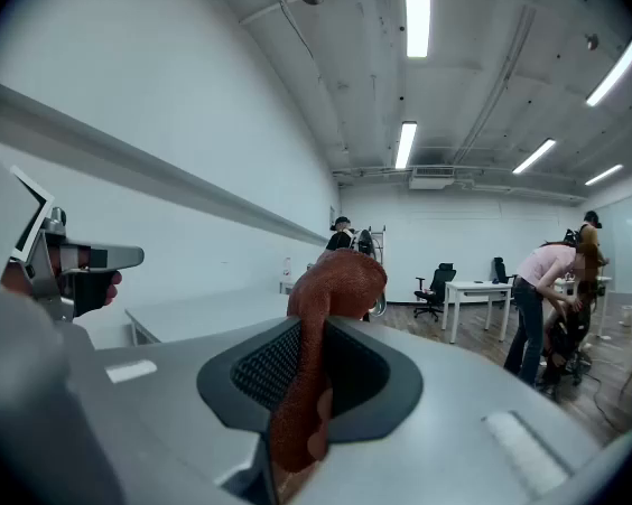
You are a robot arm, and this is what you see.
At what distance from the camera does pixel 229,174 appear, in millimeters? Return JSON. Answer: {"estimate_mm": 993}
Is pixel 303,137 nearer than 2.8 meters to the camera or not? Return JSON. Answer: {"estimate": true}
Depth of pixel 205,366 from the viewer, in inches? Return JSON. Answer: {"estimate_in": 2.7}
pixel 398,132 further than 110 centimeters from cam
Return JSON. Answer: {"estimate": true}
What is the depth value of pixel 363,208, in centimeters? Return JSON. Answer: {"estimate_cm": 371.2}
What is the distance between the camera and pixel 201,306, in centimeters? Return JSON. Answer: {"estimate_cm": 80.1}
